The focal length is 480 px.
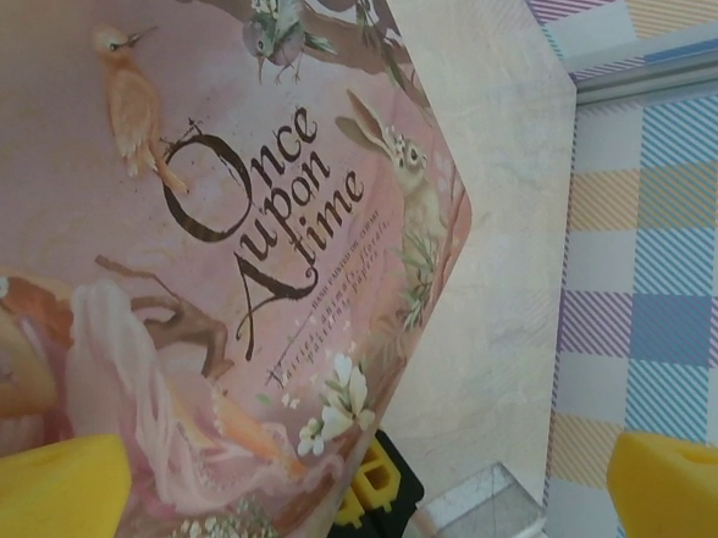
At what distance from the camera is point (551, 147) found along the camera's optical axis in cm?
59.0

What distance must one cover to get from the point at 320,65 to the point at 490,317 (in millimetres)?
354

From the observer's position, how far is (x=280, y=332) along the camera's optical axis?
138 millimetres

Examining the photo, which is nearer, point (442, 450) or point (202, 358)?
point (202, 358)

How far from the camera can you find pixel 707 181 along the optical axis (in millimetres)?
611

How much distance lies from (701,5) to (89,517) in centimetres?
71.0

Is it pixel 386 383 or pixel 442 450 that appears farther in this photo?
pixel 442 450

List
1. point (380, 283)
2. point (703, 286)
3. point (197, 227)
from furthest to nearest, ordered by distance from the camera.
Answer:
point (703, 286), point (380, 283), point (197, 227)

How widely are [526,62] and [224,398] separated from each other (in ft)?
1.715

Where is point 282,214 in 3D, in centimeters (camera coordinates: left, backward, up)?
(2.2, -13.8, 1.6)

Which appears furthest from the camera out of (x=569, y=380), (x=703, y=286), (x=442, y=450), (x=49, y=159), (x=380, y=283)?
(x=569, y=380)

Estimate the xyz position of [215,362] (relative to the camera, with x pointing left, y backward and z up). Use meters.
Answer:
(0.036, -0.121, -0.024)

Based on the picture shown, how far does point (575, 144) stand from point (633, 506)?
0.733 m

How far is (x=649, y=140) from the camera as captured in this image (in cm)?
66.2

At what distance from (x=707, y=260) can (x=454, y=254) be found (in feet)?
1.789

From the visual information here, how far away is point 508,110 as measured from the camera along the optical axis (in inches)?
19.10

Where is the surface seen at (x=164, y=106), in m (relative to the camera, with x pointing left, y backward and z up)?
(0.046, -0.113, 0.038)

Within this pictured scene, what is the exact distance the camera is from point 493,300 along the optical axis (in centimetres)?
46.5

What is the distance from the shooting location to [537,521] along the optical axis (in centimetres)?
14.7

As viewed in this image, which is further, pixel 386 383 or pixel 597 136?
pixel 597 136

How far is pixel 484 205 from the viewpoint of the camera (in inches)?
17.45

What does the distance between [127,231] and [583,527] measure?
28.25 inches

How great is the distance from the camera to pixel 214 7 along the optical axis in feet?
0.402
